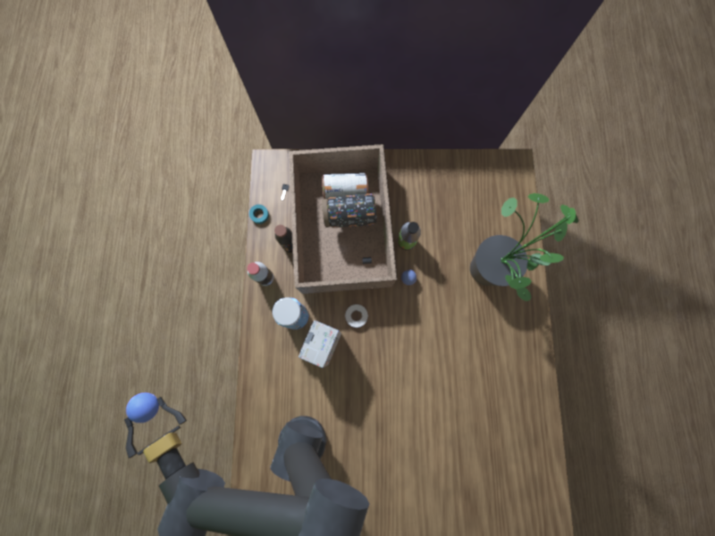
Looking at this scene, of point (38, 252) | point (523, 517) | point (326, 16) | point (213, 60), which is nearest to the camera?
point (326, 16)

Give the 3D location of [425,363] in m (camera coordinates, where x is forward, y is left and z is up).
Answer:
(1.022, -0.189, -0.262)

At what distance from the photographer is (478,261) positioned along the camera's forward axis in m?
0.957

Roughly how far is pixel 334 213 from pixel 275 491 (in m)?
0.738

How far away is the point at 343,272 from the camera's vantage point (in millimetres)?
1072

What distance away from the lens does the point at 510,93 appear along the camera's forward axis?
114.1 centimetres

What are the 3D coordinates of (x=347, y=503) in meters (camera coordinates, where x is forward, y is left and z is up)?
(0.566, 0.016, -0.359)

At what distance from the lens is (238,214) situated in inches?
70.14

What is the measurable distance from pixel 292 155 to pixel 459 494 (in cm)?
99.9

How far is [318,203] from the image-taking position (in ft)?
3.661

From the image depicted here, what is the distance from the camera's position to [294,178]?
102.4 centimetres

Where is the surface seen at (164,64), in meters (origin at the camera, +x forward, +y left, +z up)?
(1.953, 1.019, 1.071)

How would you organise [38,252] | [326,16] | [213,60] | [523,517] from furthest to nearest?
[213,60] → [38,252] → [523,517] → [326,16]

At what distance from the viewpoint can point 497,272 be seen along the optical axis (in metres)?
0.950

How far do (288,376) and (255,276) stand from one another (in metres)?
0.290

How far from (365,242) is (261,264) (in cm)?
30.7

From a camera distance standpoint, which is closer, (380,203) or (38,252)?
(380,203)

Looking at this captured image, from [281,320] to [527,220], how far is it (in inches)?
30.32

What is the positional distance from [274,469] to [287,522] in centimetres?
26.5

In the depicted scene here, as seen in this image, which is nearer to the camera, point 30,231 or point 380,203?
point 380,203

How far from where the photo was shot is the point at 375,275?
107.0 centimetres

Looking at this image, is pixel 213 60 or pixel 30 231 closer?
pixel 30 231

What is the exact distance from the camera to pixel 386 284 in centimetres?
101.7
